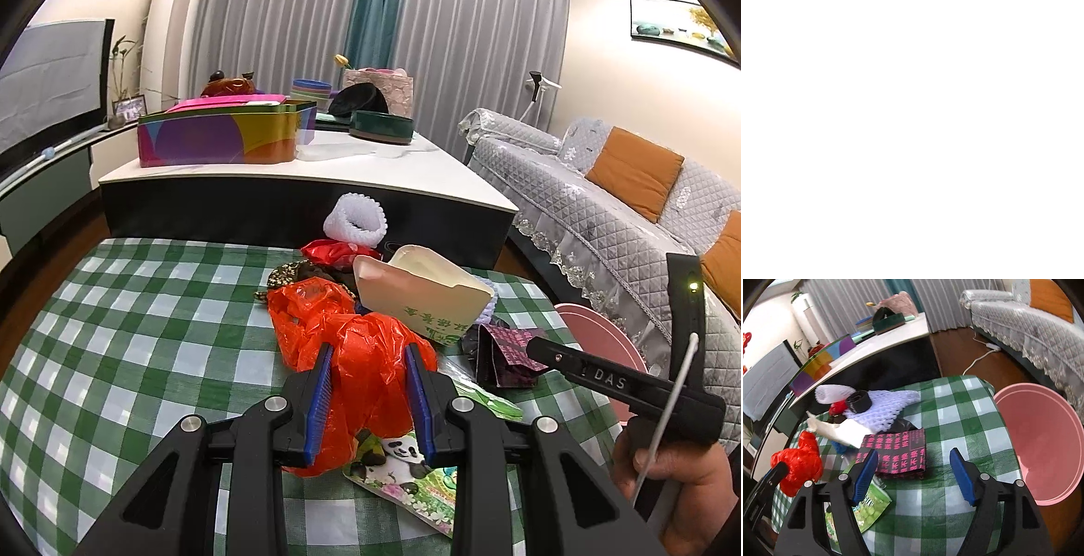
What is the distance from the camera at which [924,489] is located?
0.436 feet

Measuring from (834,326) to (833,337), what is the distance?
0.930 ft

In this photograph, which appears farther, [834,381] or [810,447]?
[834,381]

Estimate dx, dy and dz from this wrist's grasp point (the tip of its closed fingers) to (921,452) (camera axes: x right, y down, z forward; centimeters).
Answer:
(0.6, -0.4, -0.7)

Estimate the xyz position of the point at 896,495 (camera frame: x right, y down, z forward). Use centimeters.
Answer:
(-2.0, 9.3, 13.8)

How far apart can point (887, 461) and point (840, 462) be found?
136 mm

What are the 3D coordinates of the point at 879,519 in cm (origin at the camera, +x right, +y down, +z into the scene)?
(-4.1, 12.2, 12.1)

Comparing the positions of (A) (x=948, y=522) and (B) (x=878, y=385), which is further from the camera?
(B) (x=878, y=385)

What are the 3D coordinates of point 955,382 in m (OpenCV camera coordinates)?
(0.080, -0.068, 0.232)

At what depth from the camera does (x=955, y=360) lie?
0.913 meters

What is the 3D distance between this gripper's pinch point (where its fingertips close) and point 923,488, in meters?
0.044

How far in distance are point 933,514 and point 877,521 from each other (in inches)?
2.79

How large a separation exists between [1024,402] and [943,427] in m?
0.231

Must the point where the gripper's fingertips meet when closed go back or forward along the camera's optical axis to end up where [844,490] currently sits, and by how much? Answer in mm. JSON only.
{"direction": "back", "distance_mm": 67}

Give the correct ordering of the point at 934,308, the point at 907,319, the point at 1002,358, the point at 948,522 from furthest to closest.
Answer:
1. the point at 934,308
2. the point at 1002,358
3. the point at 907,319
4. the point at 948,522

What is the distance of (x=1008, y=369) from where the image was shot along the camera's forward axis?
0.650 metres

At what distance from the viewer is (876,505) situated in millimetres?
127

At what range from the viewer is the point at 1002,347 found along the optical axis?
723mm

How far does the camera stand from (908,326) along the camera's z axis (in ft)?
1.089

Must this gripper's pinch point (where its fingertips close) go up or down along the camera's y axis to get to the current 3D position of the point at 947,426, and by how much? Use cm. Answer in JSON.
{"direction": "up", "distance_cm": 2.6}

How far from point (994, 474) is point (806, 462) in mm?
235

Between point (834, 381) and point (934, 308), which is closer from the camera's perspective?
point (834, 381)

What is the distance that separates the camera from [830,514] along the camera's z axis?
122mm

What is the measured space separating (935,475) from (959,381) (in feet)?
0.583

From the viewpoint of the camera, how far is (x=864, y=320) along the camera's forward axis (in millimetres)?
583

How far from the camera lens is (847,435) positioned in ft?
0.630

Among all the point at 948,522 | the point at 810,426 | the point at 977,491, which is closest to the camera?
the point at 977,491
